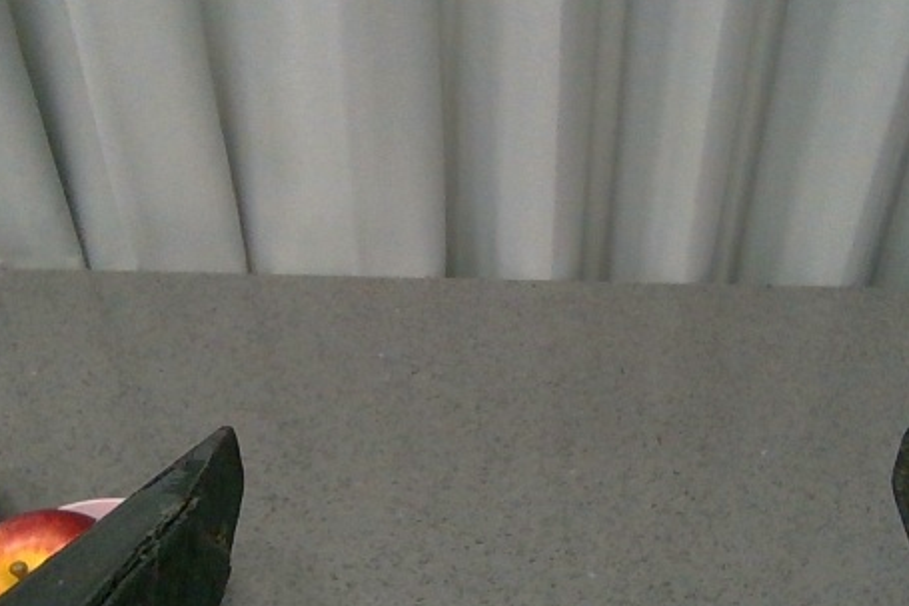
- how far do I still have to push forward to be even with the apple
Use cm. Answer in a sentence.
- In the pointing direction, the distance still to close between the jaws and the apple is 16.0 centimeters.
- left or right of the gripper, the apple? Answer in a sentence.
- Measured against the claw, the apple lies left.
- Vertical offset of the apple w.r.t. gripper axis, gripper frame. Use cm. Answer in a sentence.
- In the wrist view, the vertical jog that puts the tool tip in line with the apple is 20.3 centimeters down.
